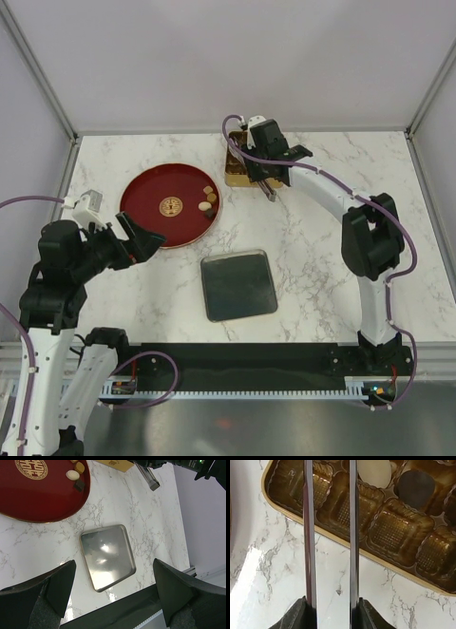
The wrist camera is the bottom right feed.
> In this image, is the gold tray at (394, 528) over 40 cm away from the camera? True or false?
false
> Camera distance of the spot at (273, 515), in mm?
262 mm
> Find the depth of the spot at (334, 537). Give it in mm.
206 mm
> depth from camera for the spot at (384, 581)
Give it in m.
0.262 m
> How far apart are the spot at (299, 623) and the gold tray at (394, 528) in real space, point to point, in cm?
17.0 cm
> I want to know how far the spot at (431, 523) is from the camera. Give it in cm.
21.5 cm
